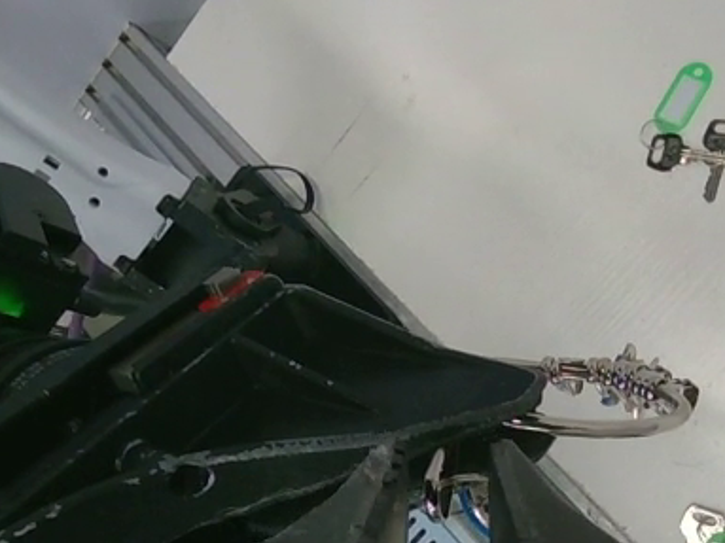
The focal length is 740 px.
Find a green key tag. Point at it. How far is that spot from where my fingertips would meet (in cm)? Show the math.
Where the fingertips would meet: at (448, 453), depth ≈ 14.9 cm
Green key tag: at (682, 101), depth ≈ 47.0 cm
Forward = object depth - fingertip depth = 47.0 - 14.9 = 32.1 cm
Right of the fingertips ≈ 14.7 cm
Down from the fingertips ≈ -18.8 cm
Total distance = √(forward² + right² + down²) = √(32.1² + 14.7² + (-18.8)²) = 40.0 cm
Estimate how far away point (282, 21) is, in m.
0.607
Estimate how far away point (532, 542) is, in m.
0.092
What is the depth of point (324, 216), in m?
0.575
